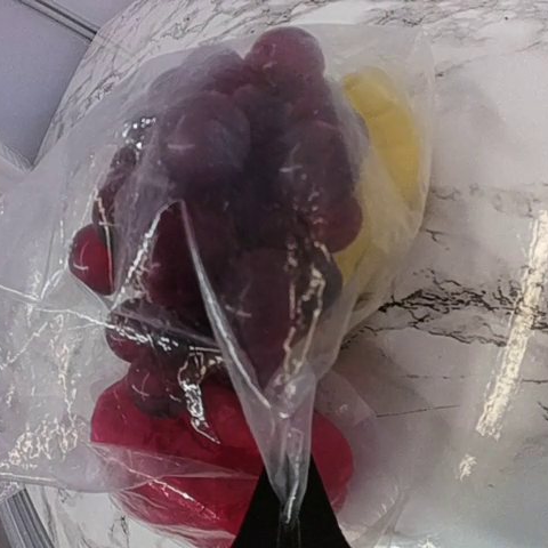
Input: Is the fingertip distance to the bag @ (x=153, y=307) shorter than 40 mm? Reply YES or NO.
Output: NO
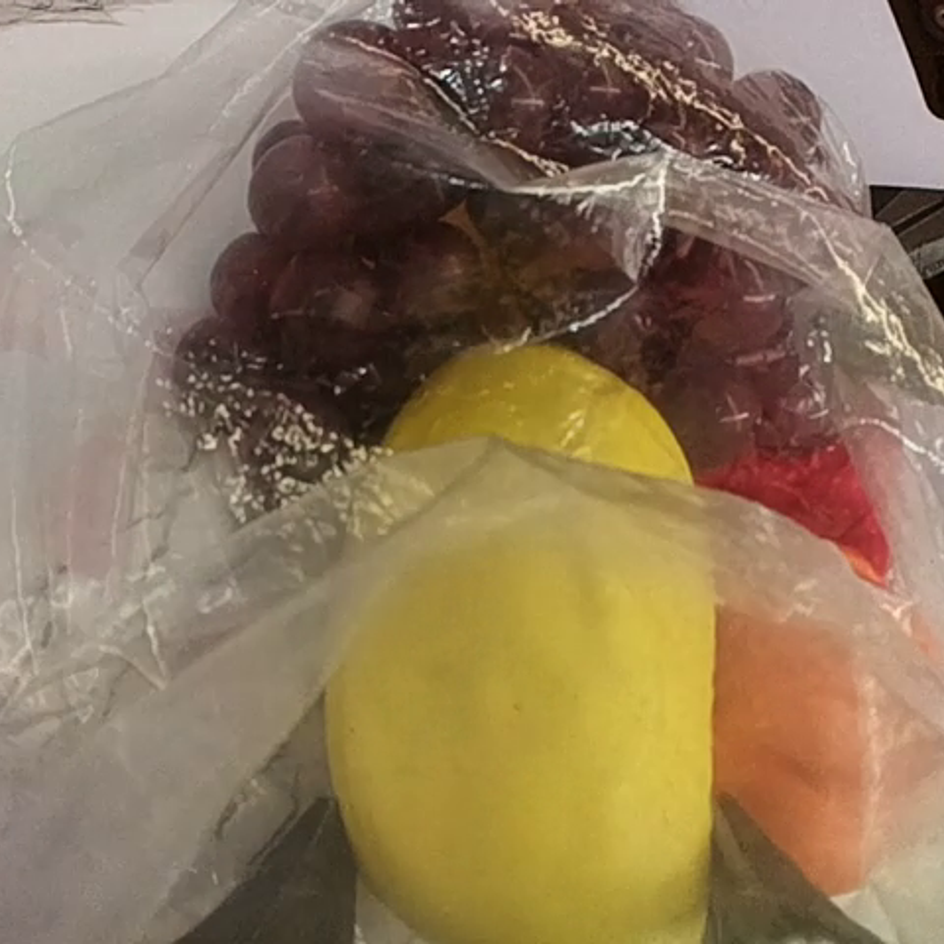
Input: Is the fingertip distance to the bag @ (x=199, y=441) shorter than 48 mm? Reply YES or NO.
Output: NO
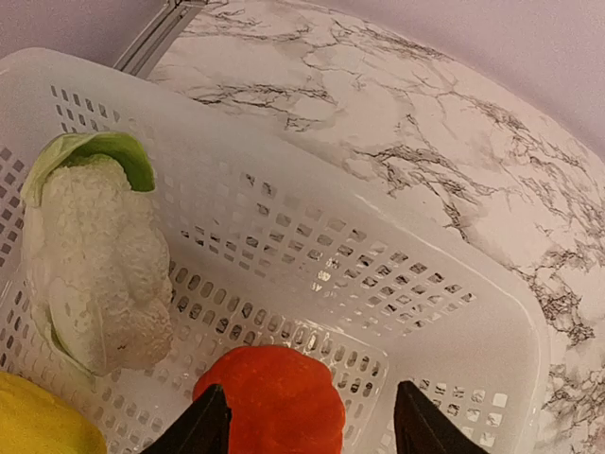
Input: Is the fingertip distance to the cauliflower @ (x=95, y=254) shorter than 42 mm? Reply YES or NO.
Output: NO
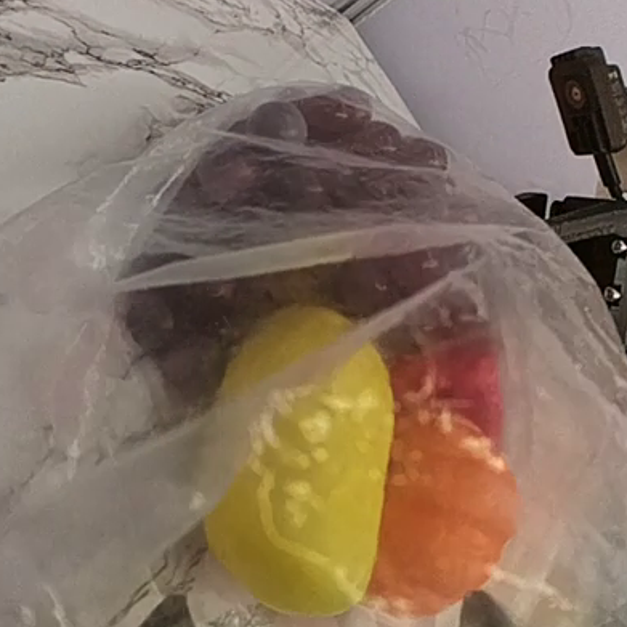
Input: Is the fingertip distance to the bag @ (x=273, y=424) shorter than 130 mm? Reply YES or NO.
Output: YES
